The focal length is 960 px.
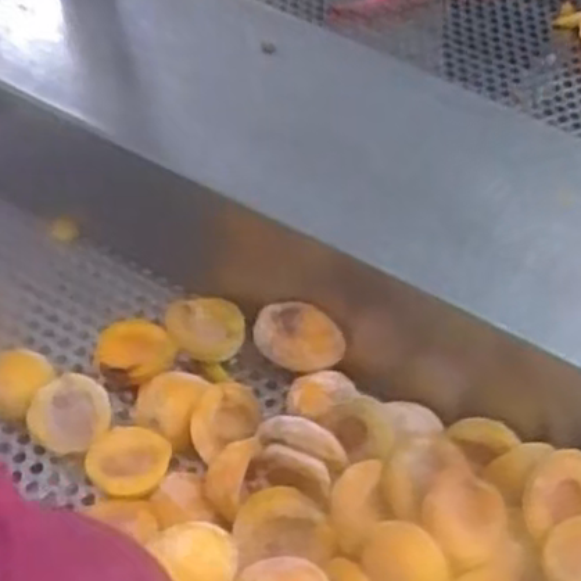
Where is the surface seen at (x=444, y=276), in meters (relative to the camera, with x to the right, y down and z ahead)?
(0.099, -0.009, 0.617)

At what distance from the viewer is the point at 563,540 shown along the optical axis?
588 mm

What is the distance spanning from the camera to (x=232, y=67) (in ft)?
2.500

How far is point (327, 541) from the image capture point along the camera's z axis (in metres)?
0.603

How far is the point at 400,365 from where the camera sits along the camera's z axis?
70.8 cm

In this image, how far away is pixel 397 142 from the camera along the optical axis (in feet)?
2.286

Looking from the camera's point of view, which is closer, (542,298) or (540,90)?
(542,298)

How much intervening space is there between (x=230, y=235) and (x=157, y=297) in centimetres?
8.2

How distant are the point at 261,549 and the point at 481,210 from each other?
10.77 inches

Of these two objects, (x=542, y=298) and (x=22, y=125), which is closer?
(x=542, y=298)

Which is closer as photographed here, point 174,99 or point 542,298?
point 542,298

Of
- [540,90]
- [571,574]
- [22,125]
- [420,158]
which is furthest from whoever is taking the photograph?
[540,90]

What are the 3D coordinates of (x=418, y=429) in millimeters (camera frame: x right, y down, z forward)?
(90, 98, 673)

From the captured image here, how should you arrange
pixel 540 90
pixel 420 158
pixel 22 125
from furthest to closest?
1. pixel 540 90
2. pixel 22 125
3. pixel 420 158

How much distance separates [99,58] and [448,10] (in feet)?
1.474

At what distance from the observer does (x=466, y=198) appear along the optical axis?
26.15 inches

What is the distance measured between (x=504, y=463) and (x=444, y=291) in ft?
0.410

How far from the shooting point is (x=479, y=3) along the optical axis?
106.9 cm

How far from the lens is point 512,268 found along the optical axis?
63.3 cm

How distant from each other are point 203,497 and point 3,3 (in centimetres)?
44.6

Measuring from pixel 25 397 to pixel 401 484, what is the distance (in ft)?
0.878

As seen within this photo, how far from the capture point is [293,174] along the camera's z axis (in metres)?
0.687

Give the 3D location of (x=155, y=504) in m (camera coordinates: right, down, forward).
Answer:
(-0.088, 0.140, 0.621)
